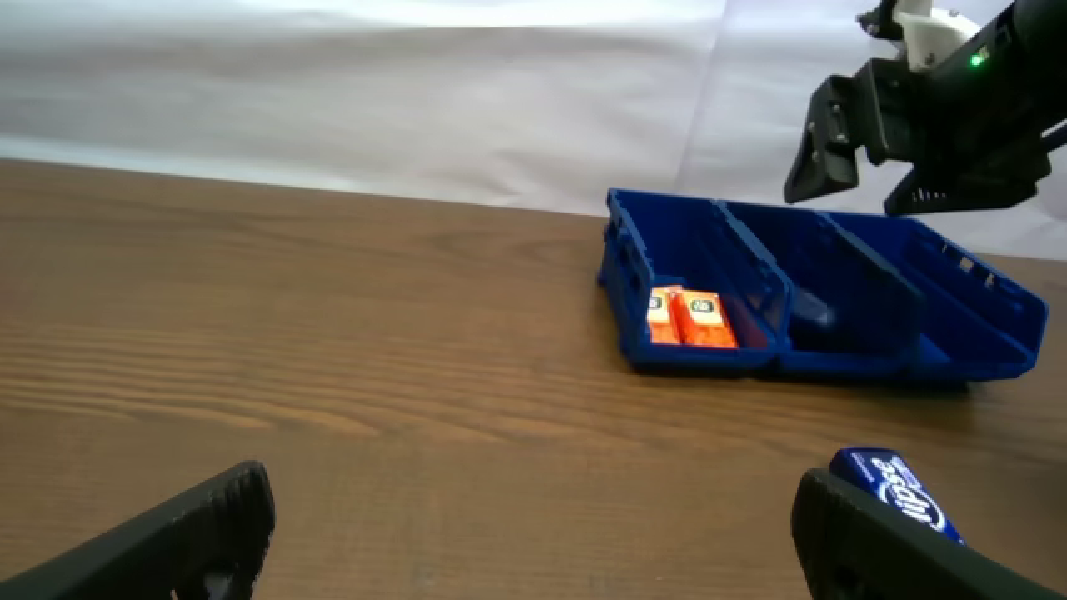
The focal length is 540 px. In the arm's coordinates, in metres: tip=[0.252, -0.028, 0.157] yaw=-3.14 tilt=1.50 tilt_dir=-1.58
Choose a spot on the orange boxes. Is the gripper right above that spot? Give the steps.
Orange boxes: at (692, 322)
Going straight down, the gripper lands: below the image
Gap right in the image ≈ 0.126 m
Gap up in the image ≈ 0.277 m
Image right, in the arm's axes = (cos(yaw), sin(yaw)) = (cos(-3.14), sin(-3.14)) = (-1.000, -0.002)
Image up, in the arm's axes = (-sin(yaw), cos(yaw)) = (0.002, -1.000)
Move = gap right × image right + gap up × image up = 0.126 × (-1.000, -0.002) + 0.277 × (0.002, -1.000) = (-0.125, -0.277) m
Goal = tip + move = (0.252, -0.028) + (-0.125, -0.277) = (0.127, -0.305) m
Length of the move = √((-0.125)² + (-0.277)²) = 0.304 m
Lined up (within 0.02 m)? 0.304 ≥ 0.02, so no
